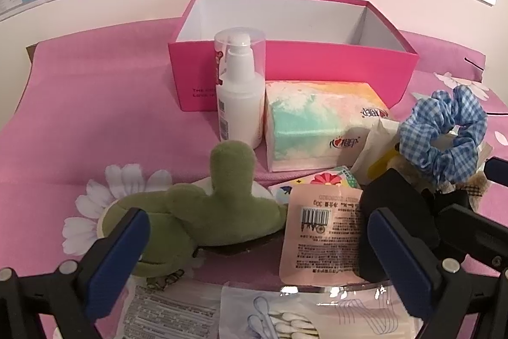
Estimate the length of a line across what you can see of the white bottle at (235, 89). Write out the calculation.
Physical size ≈ 4.2 cm
Opposite edges: (216, 88), (264, 91)
Apparent size = √((264 − 216)² + (91 − 88)²) = 48 px
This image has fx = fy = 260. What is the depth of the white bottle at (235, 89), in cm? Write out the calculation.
Distance = focal length × physical size ÷ apparent size = 260 × 4.2 ÷ 48 = 22.8 cm
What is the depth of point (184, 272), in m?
0.171
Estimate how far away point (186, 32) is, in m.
0.307
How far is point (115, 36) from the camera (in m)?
0.400
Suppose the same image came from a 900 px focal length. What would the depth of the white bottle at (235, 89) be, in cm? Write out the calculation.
Distance = focal length × physical size ÷ apparent size = 900 × 4.2 ÷ 48 = 78.8 cm
